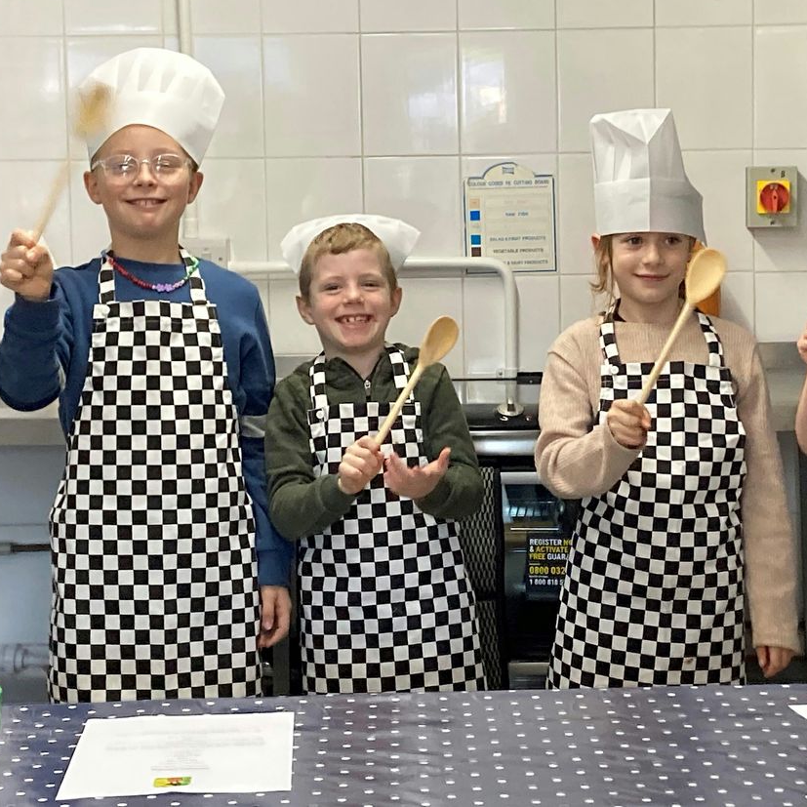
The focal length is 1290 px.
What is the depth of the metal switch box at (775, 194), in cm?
247.5
